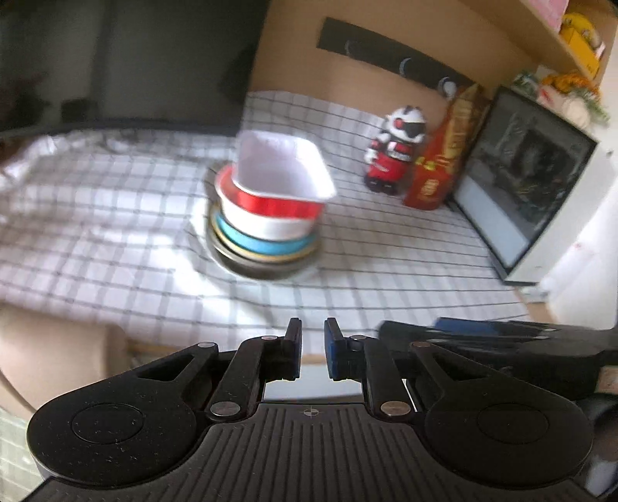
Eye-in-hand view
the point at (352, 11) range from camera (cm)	49
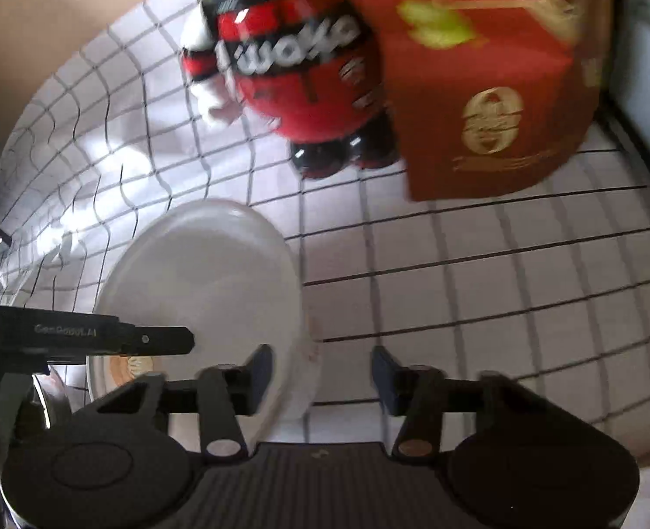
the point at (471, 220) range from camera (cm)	20
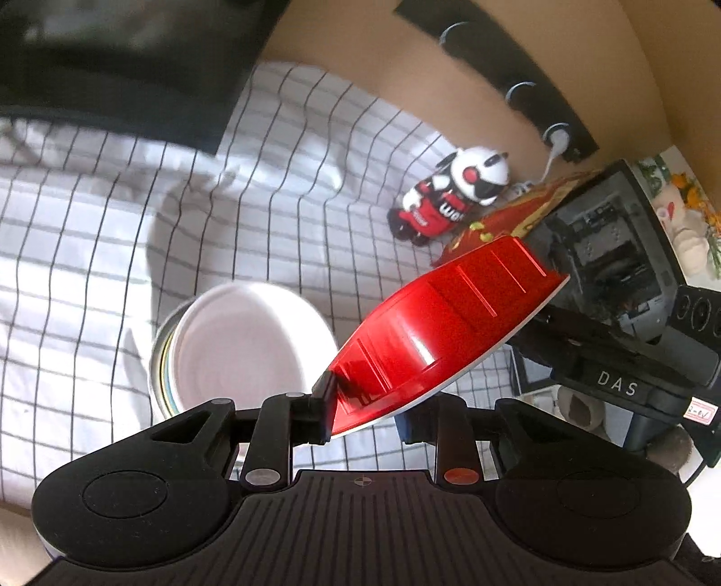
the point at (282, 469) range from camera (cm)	6
